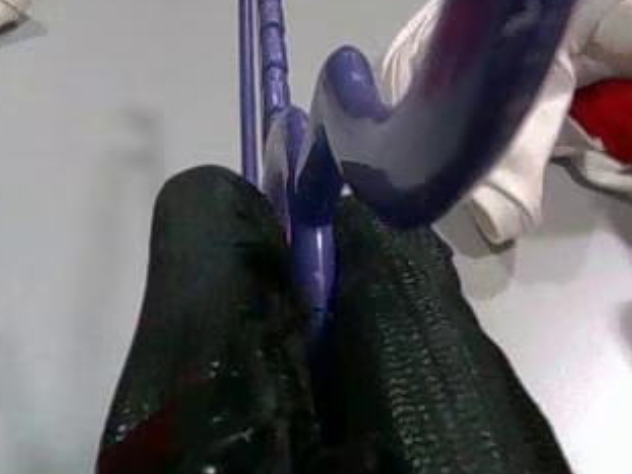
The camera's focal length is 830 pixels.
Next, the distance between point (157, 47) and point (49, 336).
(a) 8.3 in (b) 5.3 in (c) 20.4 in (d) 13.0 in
(a) 8.3 in
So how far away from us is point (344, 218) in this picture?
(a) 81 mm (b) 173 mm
(a) 81 mm
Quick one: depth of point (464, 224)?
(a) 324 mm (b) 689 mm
(a) 324 mm
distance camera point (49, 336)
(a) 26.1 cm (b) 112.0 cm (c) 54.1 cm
(a) 26.1 cm
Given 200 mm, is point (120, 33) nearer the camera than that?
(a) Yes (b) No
(b) No
